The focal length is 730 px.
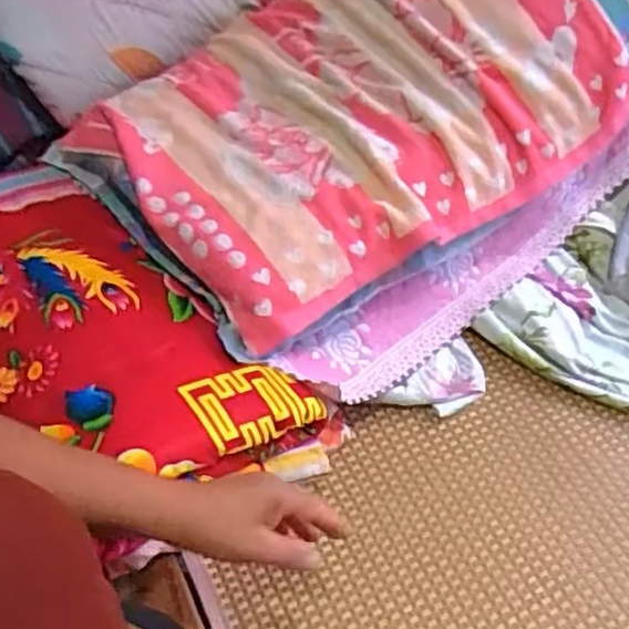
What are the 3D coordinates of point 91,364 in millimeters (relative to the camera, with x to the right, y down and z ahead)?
(-200, 52, 704)

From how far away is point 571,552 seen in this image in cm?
70.4

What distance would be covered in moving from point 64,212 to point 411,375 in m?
0.418

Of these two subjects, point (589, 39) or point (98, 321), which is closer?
point (98, 321)

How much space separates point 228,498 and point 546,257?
623 mm

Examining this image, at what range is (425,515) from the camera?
75.1cm

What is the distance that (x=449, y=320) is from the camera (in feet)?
2.957

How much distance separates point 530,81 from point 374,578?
0.580 metres

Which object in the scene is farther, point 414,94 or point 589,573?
point 414,94

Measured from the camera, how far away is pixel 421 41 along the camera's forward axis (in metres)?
0.867

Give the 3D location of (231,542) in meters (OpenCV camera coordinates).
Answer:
(-0.055, 0.157, 0.490)

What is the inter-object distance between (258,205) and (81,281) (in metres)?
0.193

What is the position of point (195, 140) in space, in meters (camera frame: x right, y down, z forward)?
(-0.119, -0.178, 0.845)

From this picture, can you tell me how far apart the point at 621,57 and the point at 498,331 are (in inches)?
13.36

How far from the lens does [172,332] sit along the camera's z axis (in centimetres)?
73.4

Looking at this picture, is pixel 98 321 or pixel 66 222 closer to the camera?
pixel 98 321

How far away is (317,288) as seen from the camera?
0.738 m

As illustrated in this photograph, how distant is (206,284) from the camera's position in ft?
2.528

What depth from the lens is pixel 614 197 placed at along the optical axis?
99.7 centimetres

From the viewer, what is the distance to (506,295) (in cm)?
91.6

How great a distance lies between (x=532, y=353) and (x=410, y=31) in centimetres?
39.2
